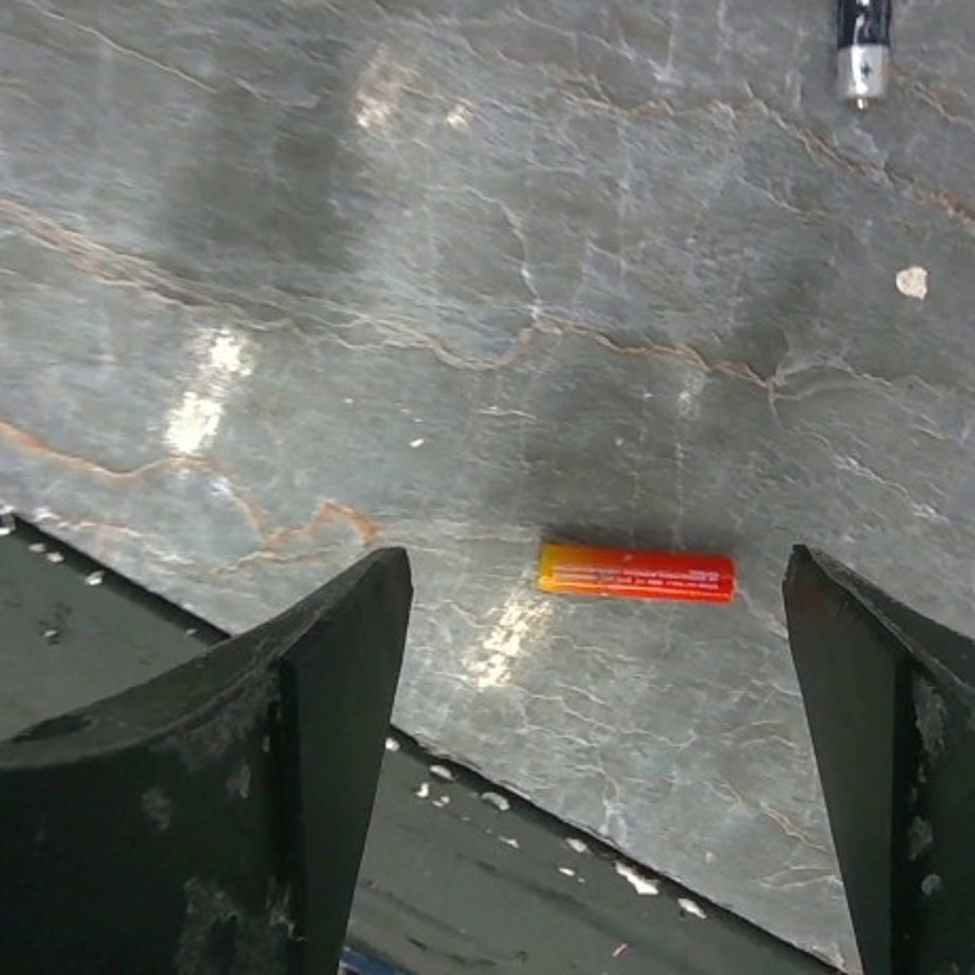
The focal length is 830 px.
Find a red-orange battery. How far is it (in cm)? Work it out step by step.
Position in the image: (636, 573)
Edges: (537, 566), (733, 582)
Size in pixels = √((733 - 537)² + (582 - 566)²) = 197 px
Real size ≈ 4.2 cm
Distance from the camera = focal length · real size / size in pixels = 830 · 4.2 / 197 = 17.7 cm
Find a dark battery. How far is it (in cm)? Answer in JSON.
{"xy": [859, 22], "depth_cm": 15.1}
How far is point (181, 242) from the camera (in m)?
0.166
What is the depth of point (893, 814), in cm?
9.8
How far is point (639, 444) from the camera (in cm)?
18.0
